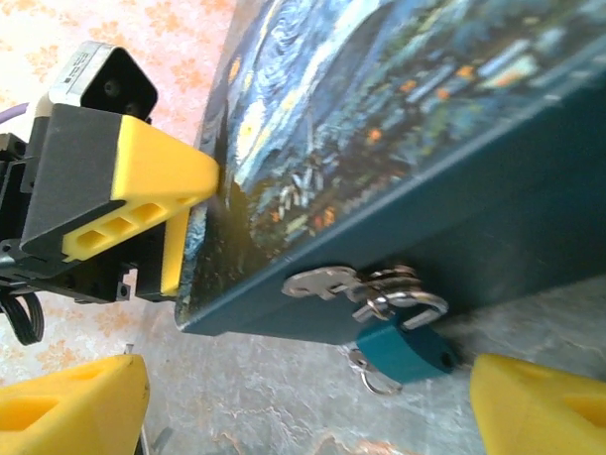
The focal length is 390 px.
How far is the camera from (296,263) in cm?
8.7

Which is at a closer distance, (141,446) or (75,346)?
(141,446)

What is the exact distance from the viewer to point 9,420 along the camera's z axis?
72mm

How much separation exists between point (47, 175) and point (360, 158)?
120mm

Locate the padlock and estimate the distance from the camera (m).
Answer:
(403, 349), 0.117 m

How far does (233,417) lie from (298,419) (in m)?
0.08

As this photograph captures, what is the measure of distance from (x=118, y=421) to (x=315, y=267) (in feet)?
0.17

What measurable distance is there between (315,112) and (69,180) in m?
0.09

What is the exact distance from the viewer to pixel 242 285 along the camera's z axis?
0.10 metres

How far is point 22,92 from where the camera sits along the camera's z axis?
1.813 ft

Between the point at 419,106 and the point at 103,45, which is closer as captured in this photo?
the point at 419,106

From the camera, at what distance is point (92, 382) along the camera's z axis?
7.7 cm

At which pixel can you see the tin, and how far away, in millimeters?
(383, 111), 71 millimeters

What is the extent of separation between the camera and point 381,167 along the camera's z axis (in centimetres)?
6.7

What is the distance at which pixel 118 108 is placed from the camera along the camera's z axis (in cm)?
20.9

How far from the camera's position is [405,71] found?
0.224ft

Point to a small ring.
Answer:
(368,377)

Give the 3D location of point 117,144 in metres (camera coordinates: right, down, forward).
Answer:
(-0.065, -0.029, 0.137)

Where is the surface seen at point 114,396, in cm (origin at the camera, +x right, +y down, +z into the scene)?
(-3.9, 3.5, 8.0)

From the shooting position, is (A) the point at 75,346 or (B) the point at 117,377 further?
(A) the point at 75,346
